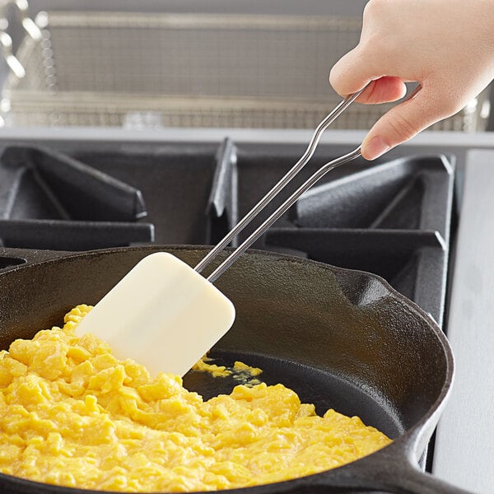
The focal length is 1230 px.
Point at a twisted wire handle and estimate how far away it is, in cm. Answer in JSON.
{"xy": [280, 183], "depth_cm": 67.9}
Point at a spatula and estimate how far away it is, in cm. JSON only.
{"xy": [182, 295], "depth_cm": 64.9}
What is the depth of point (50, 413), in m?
0.60
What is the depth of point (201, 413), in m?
0.62
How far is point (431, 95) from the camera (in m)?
0.64
